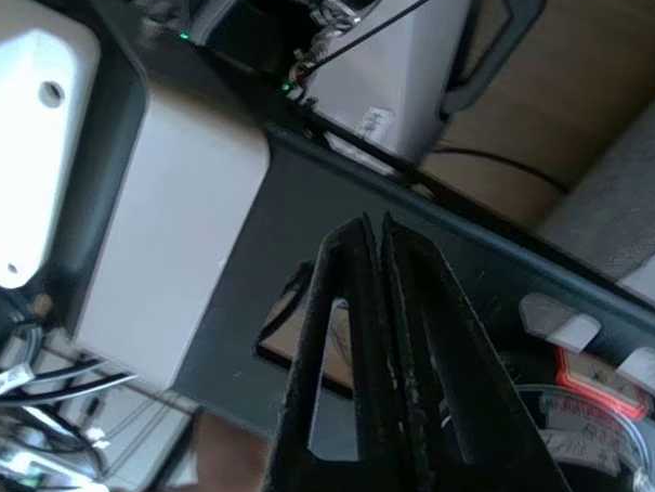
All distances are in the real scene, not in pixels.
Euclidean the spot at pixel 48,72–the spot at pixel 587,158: 73cm
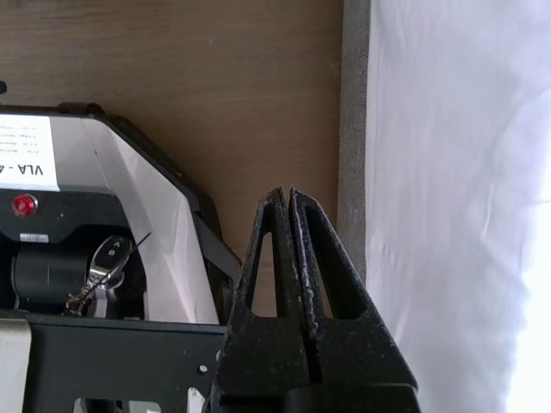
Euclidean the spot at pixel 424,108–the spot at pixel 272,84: 45cm
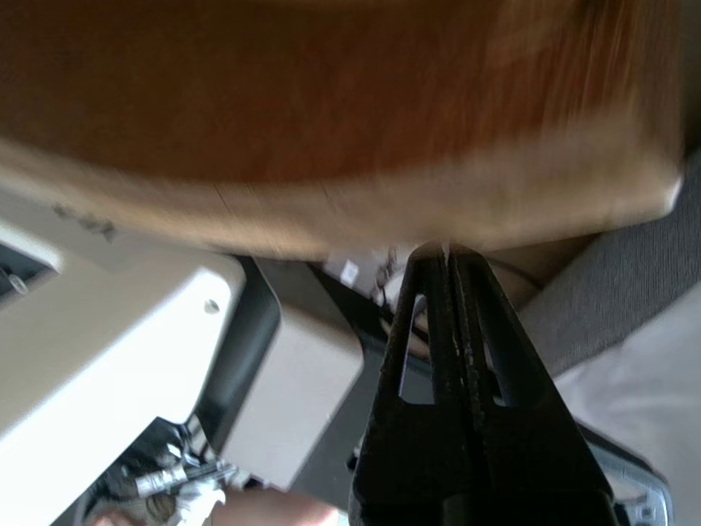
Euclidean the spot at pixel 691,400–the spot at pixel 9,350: 48cm
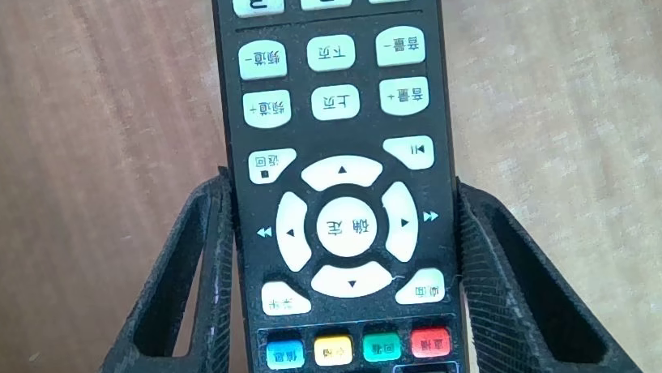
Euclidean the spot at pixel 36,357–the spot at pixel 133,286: 6cm
